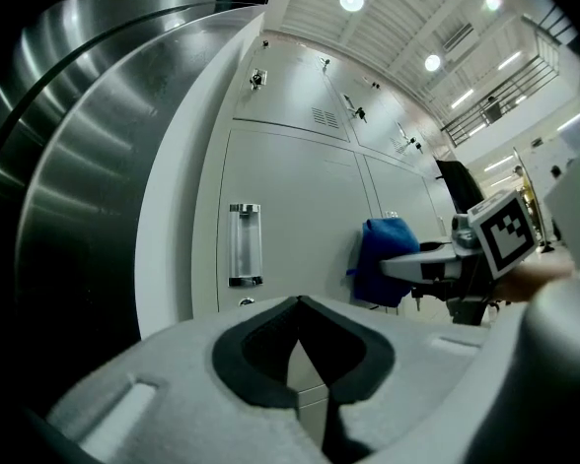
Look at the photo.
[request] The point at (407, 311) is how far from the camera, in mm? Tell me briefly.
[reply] Approximately 231 millimeters.
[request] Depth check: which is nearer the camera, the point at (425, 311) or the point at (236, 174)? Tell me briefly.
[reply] The point at (236, 174) is closer to the camera.
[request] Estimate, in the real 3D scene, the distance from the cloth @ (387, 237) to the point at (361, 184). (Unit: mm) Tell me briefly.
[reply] It's about 144 millimeters.
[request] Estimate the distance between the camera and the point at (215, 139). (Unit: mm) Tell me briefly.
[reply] It's roughly 211 millimeters from the lens.
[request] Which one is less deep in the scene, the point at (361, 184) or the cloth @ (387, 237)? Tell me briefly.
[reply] Closer: the cloth @ (387, 237)
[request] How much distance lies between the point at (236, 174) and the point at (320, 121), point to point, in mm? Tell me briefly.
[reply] I'd say 244 millimeters.
